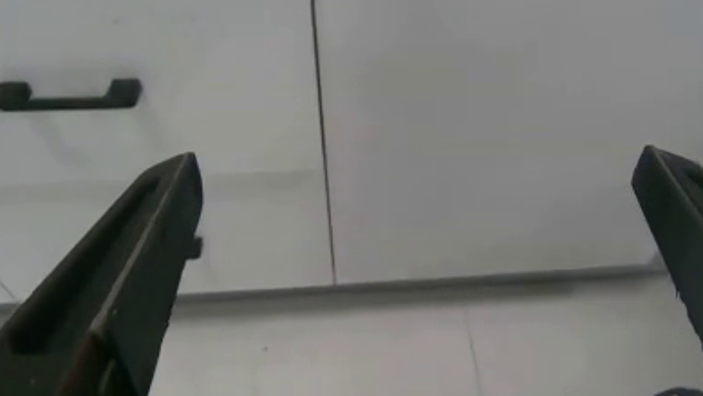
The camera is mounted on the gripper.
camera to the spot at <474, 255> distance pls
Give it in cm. Around 68.8 centimetres.
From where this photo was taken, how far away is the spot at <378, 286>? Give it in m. Around 0.824 metres.
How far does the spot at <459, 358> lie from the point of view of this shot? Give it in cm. Around 76.8 centimetres.
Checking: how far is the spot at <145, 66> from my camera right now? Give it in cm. Around 45.4 centimetres.
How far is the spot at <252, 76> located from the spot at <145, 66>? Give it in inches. Around 3.1 inches.
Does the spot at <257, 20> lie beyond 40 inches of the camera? No.
